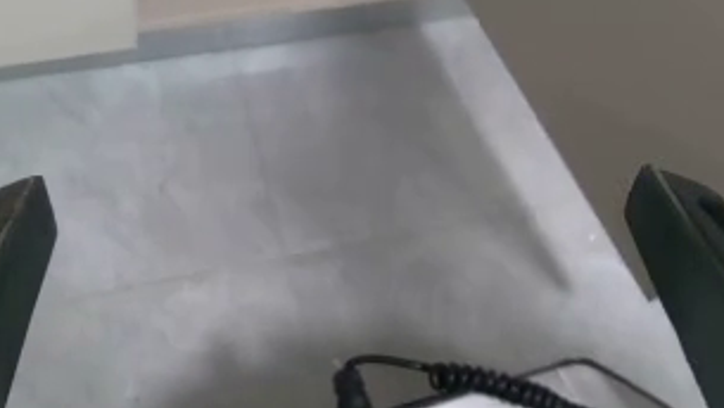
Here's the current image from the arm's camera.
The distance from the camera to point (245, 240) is 85.0 cm.
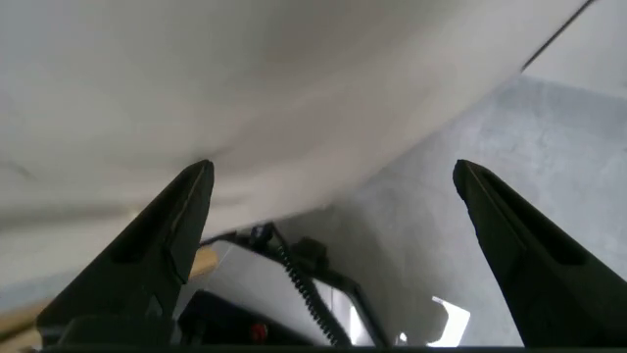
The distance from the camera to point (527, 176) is 62.7 cm.
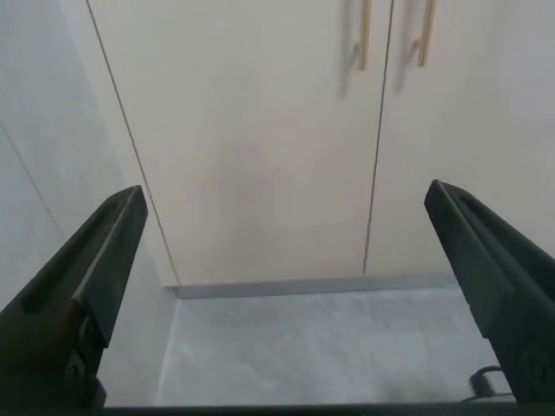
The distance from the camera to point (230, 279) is 79.5 cm.
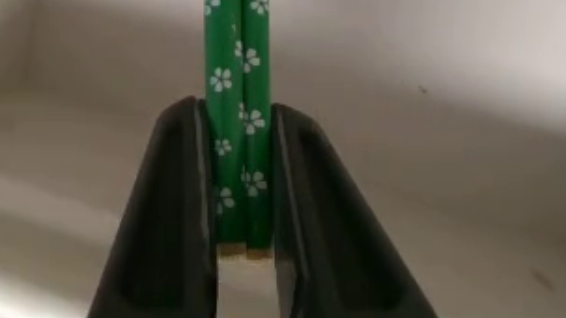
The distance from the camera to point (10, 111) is 30.3 cm.
